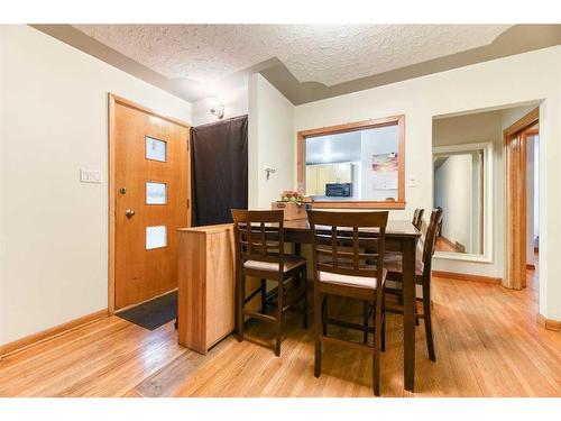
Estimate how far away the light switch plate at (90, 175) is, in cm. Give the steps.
Edge pixels: (79, 175), (102, 176)
Physical size: about 19.3 cm
Size in pixels = sqrt((102 - 79)^2 + (176 - 175)^2) = 23 px
Focal length: about 220 px
Depth = focal length * physical size / size in pixels = 220 * 19.3 / 23 = 184.6 cm
